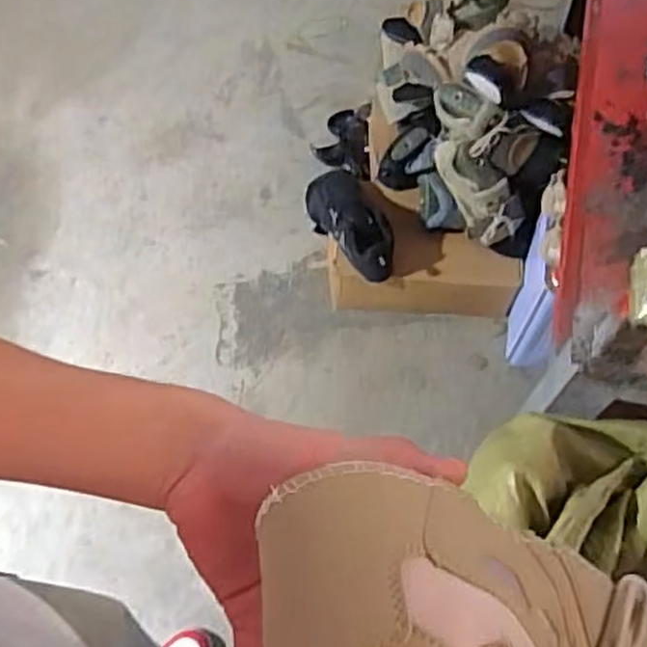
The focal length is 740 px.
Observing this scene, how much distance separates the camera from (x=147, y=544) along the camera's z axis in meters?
1.451

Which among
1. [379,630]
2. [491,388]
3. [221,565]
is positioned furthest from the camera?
[491,388]

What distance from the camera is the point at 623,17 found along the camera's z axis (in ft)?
3.431

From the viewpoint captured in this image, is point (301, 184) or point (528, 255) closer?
point (528, 255)

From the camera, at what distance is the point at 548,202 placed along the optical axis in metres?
1.340

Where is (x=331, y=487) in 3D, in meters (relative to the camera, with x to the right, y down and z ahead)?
(0.003, 0.057, 0.259)

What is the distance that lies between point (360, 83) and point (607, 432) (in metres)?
1.220

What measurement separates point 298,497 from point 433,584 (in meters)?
0.055

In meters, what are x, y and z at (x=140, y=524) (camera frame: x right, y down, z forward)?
(-0.355, 0.390, 1.454)

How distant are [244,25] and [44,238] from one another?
0.876 metres

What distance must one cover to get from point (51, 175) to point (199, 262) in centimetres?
46.0

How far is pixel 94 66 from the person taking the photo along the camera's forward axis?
2.071m

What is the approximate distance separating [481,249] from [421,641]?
133.7cm

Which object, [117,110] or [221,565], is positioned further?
[117,110]

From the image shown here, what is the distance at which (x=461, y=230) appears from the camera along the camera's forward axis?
151.7 centimetres

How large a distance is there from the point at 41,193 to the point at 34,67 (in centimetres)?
50.4

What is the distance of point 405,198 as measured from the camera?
158.2cm

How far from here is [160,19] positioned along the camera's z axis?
214.4 centimetres

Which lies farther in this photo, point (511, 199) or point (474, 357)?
point (474, 357)

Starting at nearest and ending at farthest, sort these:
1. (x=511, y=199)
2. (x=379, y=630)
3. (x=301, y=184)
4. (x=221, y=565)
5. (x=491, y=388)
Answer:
1. (x=379, y=630)
2. (x=221, y=565)
3. (x=511, y=199)
4. (x=491, y=388)
5. (x=301, y=184)

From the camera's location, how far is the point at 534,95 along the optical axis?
4.327 ft

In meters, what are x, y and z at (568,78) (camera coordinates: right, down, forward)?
(0.439, -0.439, 1.303)

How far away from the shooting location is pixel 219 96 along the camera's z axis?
1.950m
